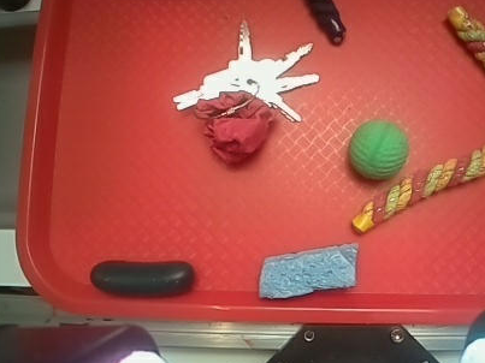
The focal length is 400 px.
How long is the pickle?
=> 7.0 cm
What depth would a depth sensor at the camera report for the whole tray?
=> 29.8 cm
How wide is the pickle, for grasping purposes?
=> 2.3 cm
